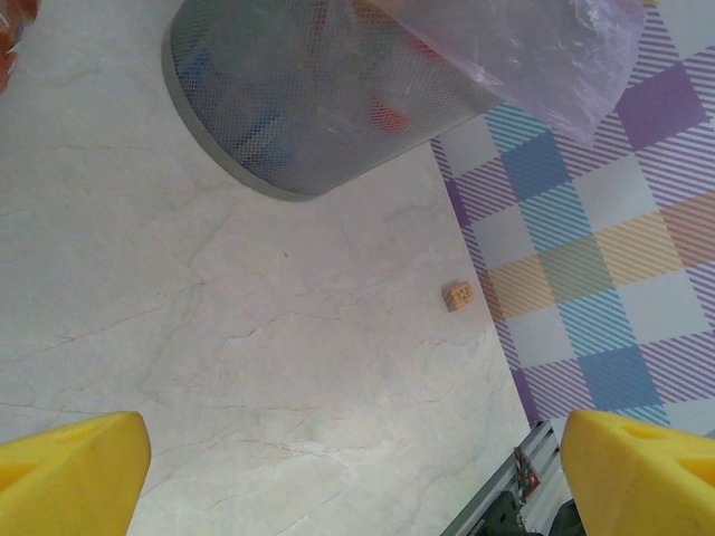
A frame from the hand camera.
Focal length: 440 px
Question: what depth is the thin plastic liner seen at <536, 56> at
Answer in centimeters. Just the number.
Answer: 23.4

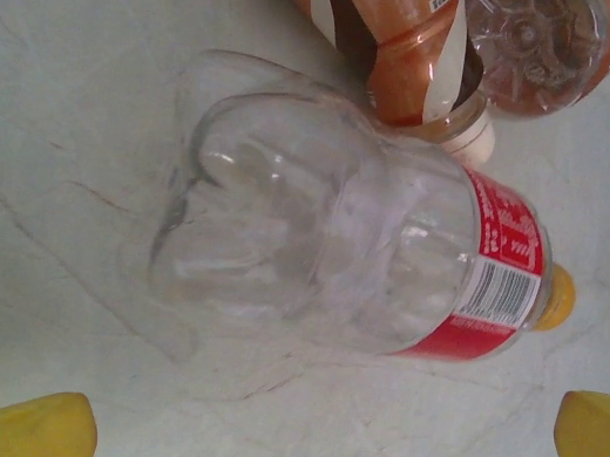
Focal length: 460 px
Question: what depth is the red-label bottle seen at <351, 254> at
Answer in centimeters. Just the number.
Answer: 9.2

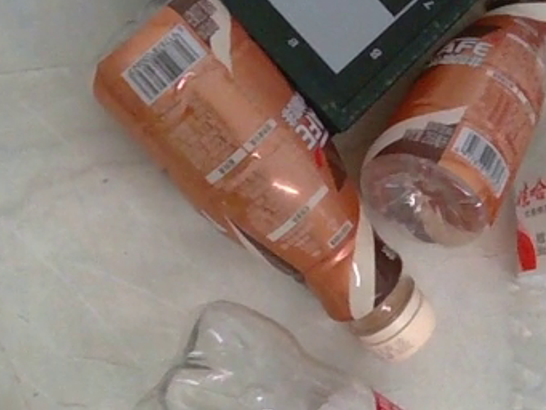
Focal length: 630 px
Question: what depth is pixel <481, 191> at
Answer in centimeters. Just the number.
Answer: 23.3

